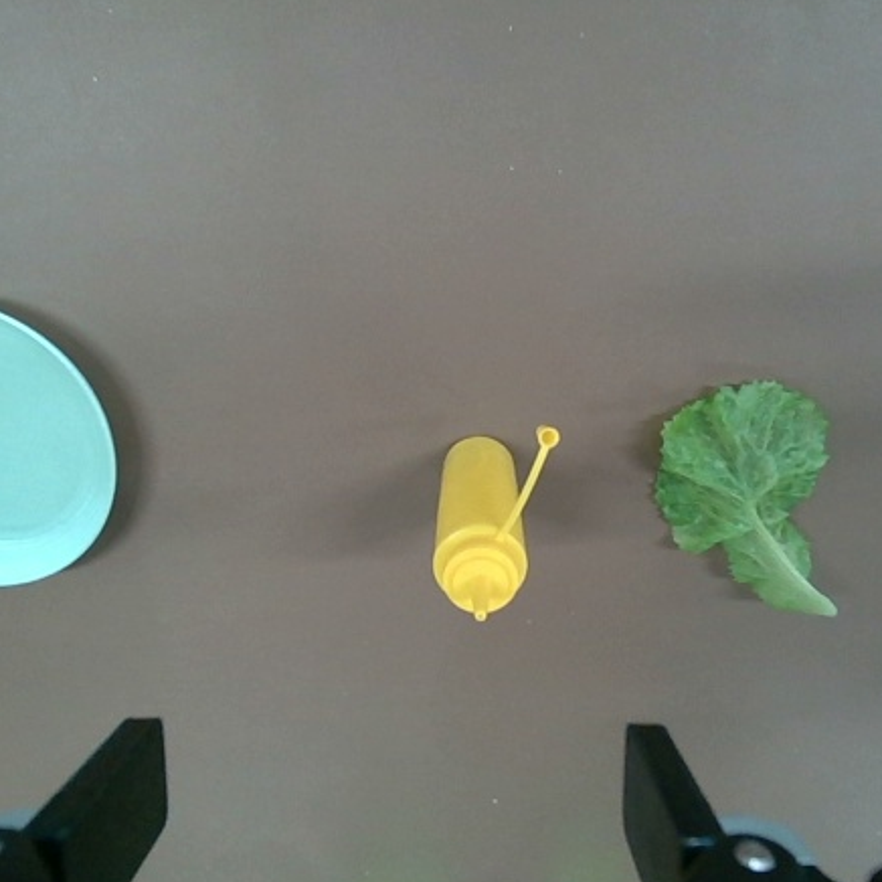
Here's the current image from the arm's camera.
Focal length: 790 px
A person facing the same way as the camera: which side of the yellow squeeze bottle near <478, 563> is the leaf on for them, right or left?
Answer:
Right.
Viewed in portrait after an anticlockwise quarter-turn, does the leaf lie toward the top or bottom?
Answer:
Top.
